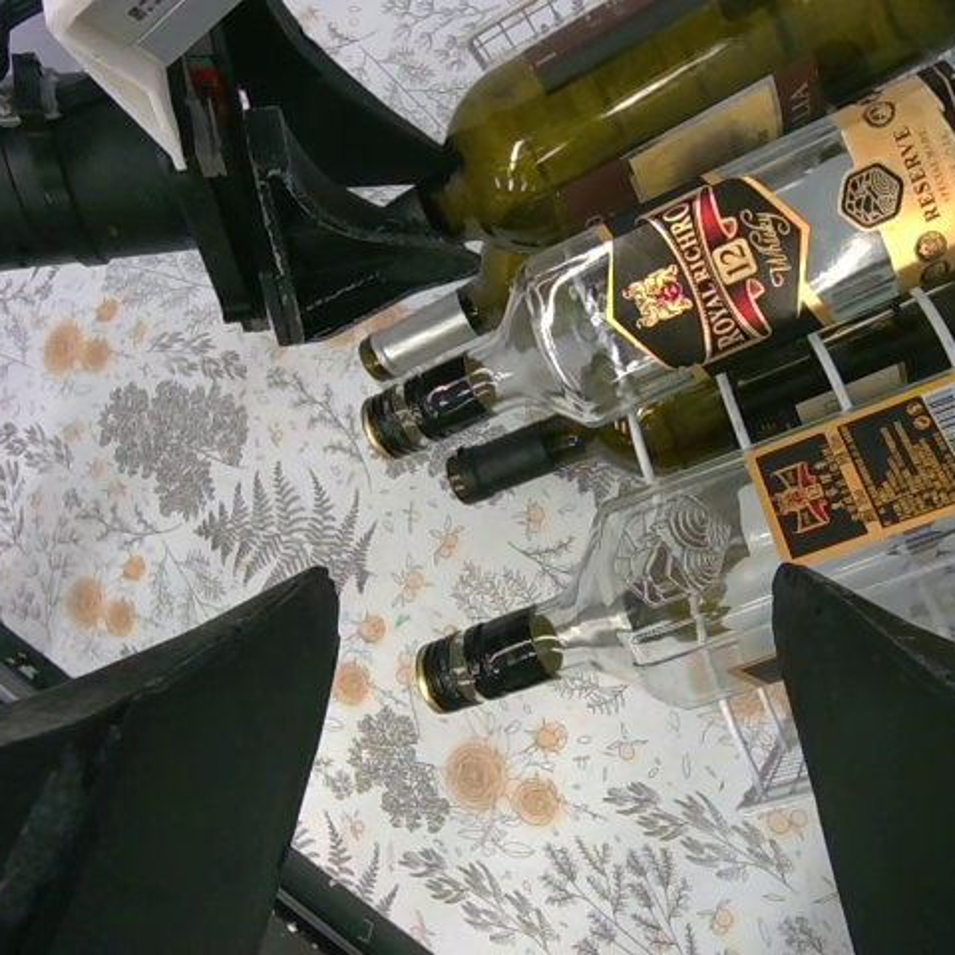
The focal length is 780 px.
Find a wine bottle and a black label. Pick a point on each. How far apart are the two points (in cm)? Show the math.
Wine bottle: at (560, 144), depth ≈ 29.1 cm
Black label: at (709, 259), depth ≈ 25.9 cm
Offset in the image plane ≈ 7.3 cm
Depth offset = 29.1 − 25.9 = 3.2 cm
Total distance = √(offset in the image plane² + depth offset²) = √(7.3² + 3.2²) = 8.0 cm
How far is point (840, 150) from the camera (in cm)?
24.6
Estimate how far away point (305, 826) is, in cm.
51.4
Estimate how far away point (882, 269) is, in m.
0.25
